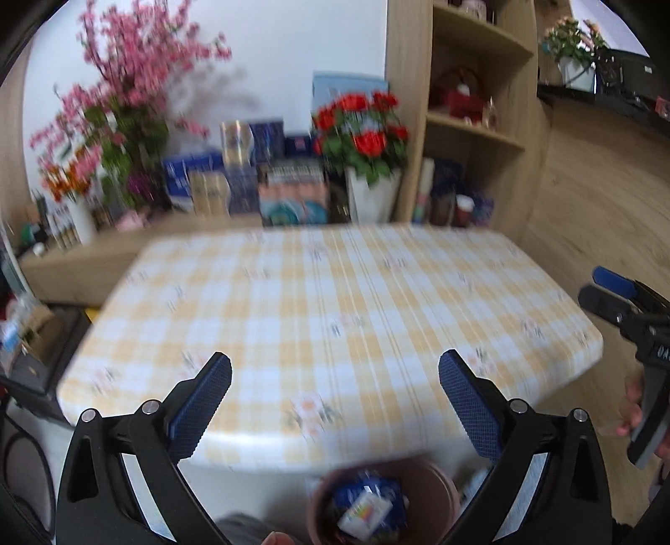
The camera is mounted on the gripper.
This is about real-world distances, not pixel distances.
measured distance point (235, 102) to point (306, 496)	1356 mm
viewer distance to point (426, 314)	455 mm
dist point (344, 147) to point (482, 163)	663 mm
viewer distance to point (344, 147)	617 mm
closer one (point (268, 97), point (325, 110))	point (325, 110)
